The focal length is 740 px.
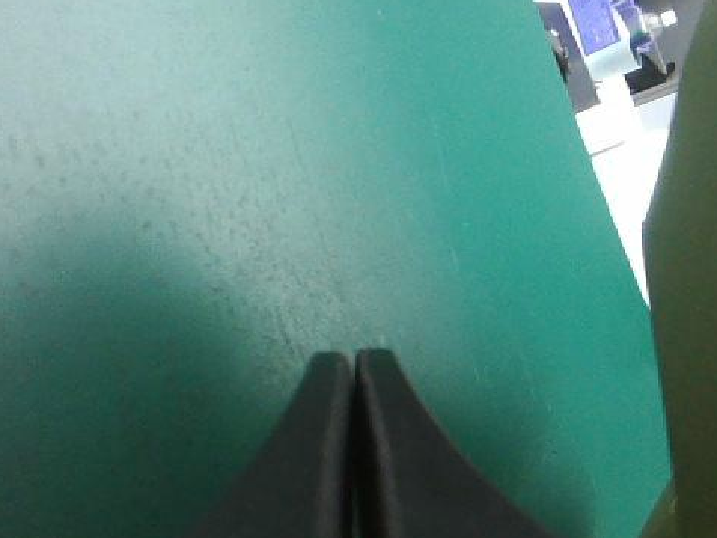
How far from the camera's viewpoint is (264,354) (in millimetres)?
351

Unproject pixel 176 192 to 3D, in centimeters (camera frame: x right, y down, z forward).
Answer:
(-8.1, -3.4, 33.1)

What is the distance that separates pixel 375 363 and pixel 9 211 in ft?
0.676

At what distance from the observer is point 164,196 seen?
32.6cm

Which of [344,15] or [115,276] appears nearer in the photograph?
[115,276]

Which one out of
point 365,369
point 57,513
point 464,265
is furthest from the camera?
point 464,265

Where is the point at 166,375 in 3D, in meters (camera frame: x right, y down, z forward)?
(-0.078, 0.043, 0.308)

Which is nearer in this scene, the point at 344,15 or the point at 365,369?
the point at 365,369

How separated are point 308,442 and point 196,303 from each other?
0.813ft

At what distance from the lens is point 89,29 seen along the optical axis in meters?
0.309

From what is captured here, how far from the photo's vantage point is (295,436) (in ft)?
0.299

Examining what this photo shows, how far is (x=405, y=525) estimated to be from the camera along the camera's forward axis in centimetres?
7.3

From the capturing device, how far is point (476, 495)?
79mm

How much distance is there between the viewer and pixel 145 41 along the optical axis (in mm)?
331

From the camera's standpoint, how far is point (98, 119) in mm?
305

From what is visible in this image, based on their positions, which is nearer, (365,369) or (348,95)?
(365,369)

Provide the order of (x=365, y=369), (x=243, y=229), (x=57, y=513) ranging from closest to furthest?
(x=365, y=369) < (x=57, y=513) < (x=243, y=229)

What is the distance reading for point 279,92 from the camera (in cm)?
39.9

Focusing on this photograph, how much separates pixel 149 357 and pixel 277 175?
0.125 meters

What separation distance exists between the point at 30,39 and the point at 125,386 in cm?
14.0

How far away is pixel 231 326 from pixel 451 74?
0.318m

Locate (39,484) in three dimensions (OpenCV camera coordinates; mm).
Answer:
(-107, 72, 258)

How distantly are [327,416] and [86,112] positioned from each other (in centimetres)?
24.6
